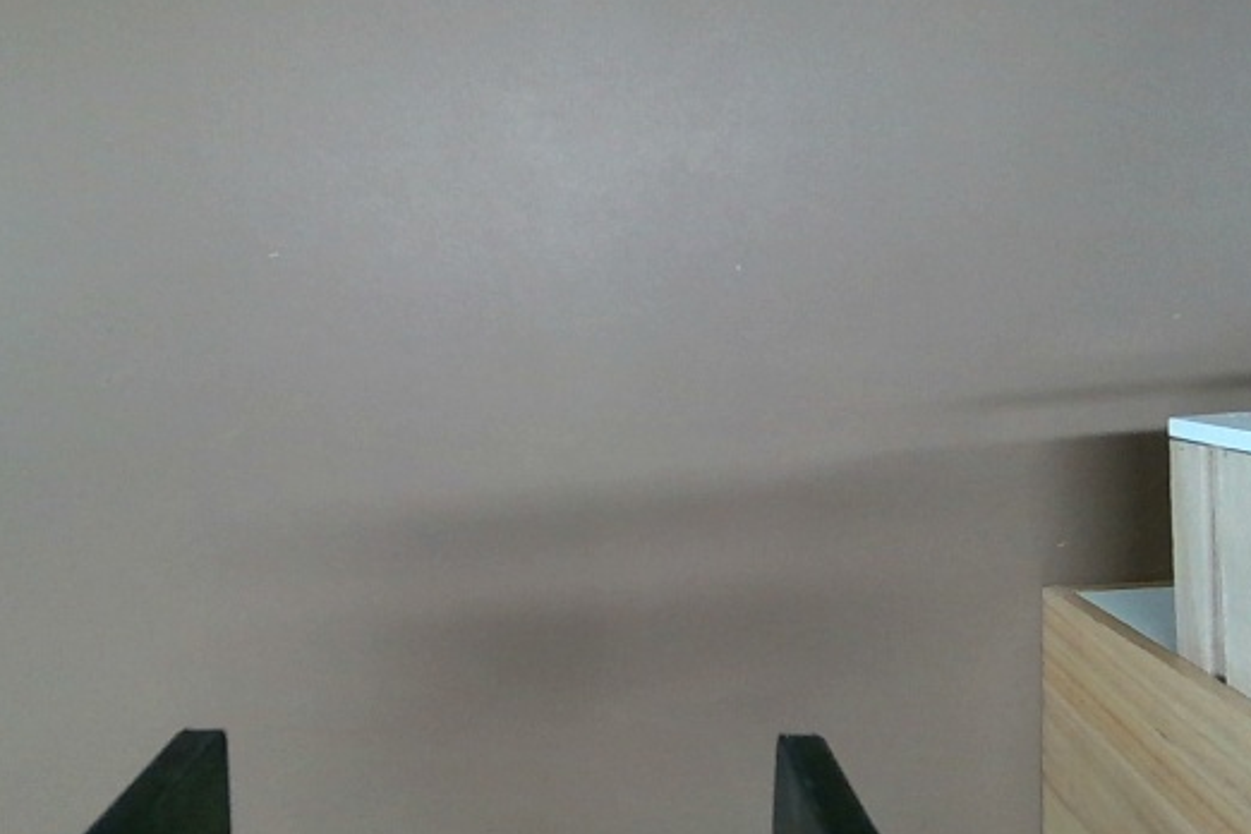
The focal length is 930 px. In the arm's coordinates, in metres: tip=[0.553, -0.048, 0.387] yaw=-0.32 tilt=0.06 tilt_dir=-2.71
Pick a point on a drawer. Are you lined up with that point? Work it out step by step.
Drawer: at (1156, 780)
Where the gripper would land: (577, 420)
Offset right in the image ≈ 0.286 m
Offset up in the image ≈ -0.169 m
Image right, in the arm's axes = (cos(yaw), sin(yaw)) = (cos(-0.32), sin(-0.32)) = (0.949, -0.315)
Image up, in the arm's axes = (-sin(yaw), cos(yaw)) = (0.315, 0.949)
Move = offset right × image right + offset up × image up = 0.286 × (0.949, -0.315) + (-0.169) × (0.315, 0.949) = (0.218, -0.250) m
New position = tip + move = (0.553, -0.048) + (0.218, -0.250) = (0.771, -0.298) m
Distance to move = √(0.218² + (-0.250)²) = 0.332 m
Lined up (within 0.02 m)? 0.332 ≥ 0.02, so no
